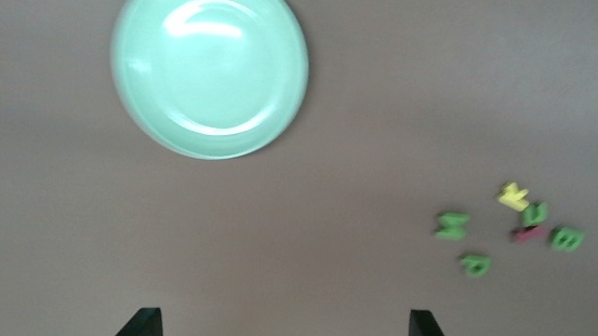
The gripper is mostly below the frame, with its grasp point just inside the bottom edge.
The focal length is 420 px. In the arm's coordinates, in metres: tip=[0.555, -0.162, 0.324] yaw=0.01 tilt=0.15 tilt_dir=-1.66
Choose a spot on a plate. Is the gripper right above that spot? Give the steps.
Plate: at (211, 55)
Going straight down, the gripper lands at: (306, 158)
Gap right in the picture ≈ -0.101 m
Gap up in the picture ≈ 0.119 m
Picture right, in the arm's axes = (cos(yaw), sin(yaw)) = (cos(0.01), sin(0.01)) = (1.000, 0.010)
Picture up, in the arm's axes = (-sin(yaw), cos(yaw)) = (-0.010, 1.000)
Move = gap right × picture right + gap up × picture up = -0.101 × (1.000, 0.010) + 0.119 × (-0.010, 1.000) = (-0.102, 0.118) m
New position = tip + move = (0.555, -0.162) + (-0.102, 0.118) = (0.453, -0.044) m
Distance to move = √((-0.102)² + 0.118²) = 0.156 m
Lined up (within 0.02 m)? 0.156 ≥ 0.02, so no
